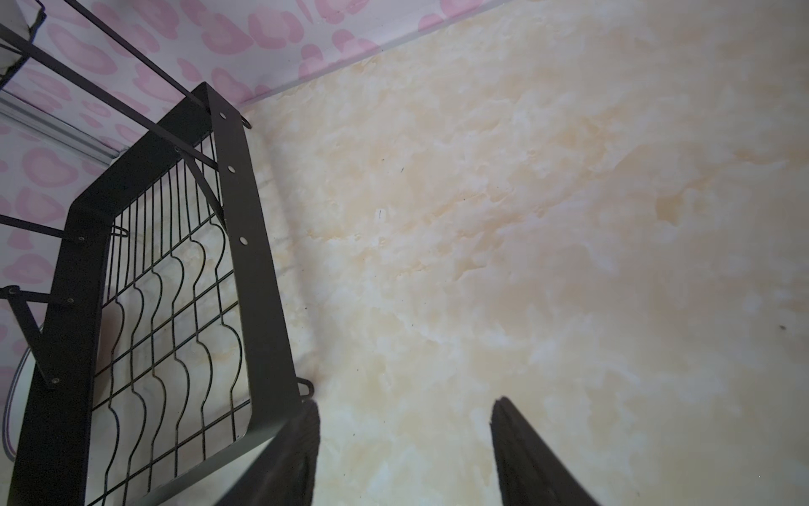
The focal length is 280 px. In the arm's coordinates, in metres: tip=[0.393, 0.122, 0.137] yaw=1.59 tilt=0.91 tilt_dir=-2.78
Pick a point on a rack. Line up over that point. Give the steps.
Rack: pixel (253, 262)
Going straight down, the gripper lands at: (472, 394)
Gap right in the image ≈ -0.180 m
Gap up in the image ≈ 0.100 m
Image right, in the arm's axes = (cos(yaw), sin(yaw)) = (cos(1.59), sin(1.59)) = (-0.019, 1.000)
Image up, in the arm's axes = (-sin(yaw), cos(yaw)) = (-1.000, -0.019)
Move = gap right × image right + gap up × image up = -0.180 × (-0.019, 1.000) + 0.100 × (-1.000, -0.019) = (-0.097, -0.182) m
New position = tip + move = (0.393, 0.122) + (-0.097, -0.182) = (0.296, -0.060) m
Distance to move = √((-0.097)² + (-0.182)²) = 0.206 m
Lined up to begin with (within 0.02 m)? 0.206 ≥ 0.02, so no
